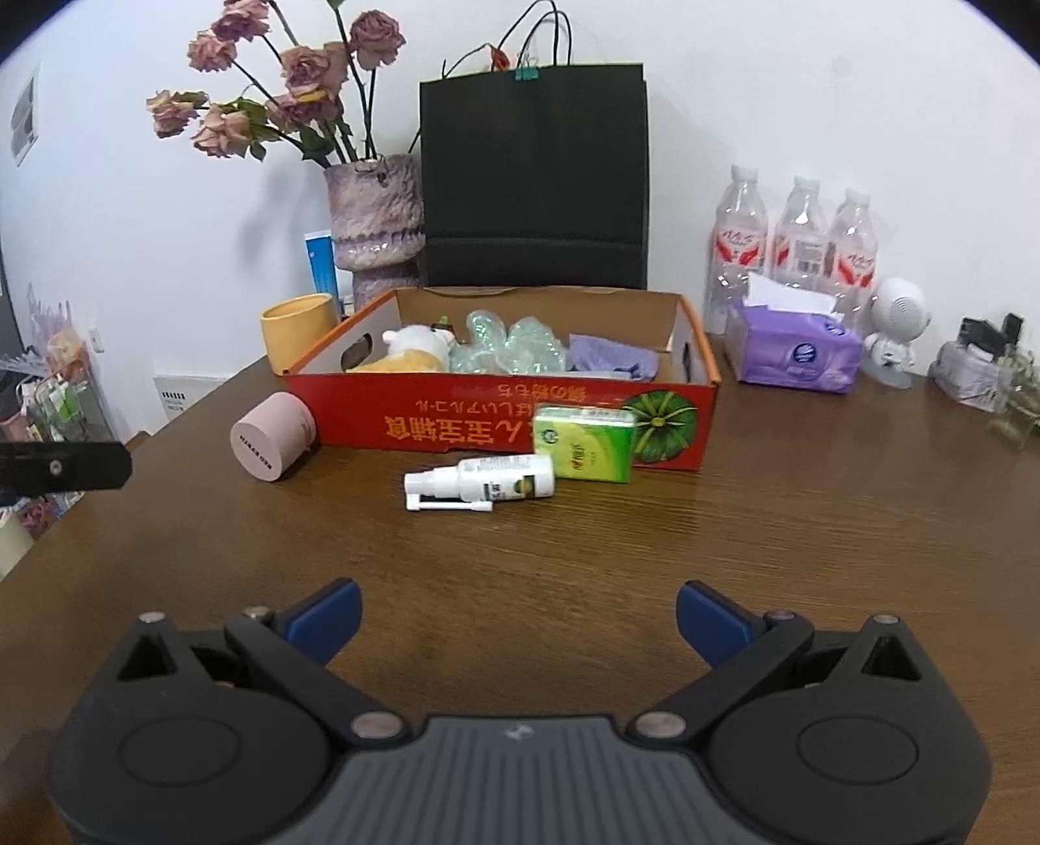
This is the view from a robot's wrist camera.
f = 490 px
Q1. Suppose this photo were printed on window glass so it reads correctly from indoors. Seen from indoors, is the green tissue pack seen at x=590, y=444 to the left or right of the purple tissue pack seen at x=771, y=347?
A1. left

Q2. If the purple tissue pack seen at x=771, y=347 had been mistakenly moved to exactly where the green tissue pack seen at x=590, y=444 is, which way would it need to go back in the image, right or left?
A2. right

